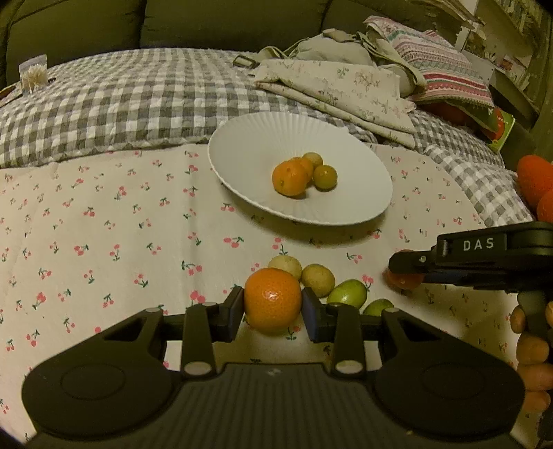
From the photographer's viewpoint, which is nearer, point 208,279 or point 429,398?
point 429,398

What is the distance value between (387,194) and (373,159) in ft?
0.233

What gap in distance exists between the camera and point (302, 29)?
0.609 meters

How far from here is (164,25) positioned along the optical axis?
529 mm

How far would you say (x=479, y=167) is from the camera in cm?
34.8

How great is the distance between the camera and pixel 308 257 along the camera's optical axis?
23.5 centimetres

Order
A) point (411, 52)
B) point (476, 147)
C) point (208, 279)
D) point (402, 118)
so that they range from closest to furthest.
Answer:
point (208, 279)
point (402, 118)
point (411, 52)
point (476, 147)

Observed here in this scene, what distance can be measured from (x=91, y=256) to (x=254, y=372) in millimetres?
206

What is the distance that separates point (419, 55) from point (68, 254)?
0.770 meters

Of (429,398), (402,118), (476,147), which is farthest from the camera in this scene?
(476,147)

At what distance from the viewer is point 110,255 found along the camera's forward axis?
195 mm

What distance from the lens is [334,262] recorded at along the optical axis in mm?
236

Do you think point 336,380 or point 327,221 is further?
point 327,221

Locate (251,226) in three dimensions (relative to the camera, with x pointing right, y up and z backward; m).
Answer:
(-0.021, 0.006, -0.246)

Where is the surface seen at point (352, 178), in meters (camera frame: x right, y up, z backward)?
(0.097, 0.066, -0.300)

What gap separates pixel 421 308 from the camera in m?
0.214

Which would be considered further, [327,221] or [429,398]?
[327,221]

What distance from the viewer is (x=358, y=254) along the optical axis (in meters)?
0.248

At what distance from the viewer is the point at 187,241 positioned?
0.714 ft

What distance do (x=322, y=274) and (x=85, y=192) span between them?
0.878 ft

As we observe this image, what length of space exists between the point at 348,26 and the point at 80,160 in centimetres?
88.3

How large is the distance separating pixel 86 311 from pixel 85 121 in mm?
257

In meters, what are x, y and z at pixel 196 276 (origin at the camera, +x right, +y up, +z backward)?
(-0.062, -0.035, -0.200)
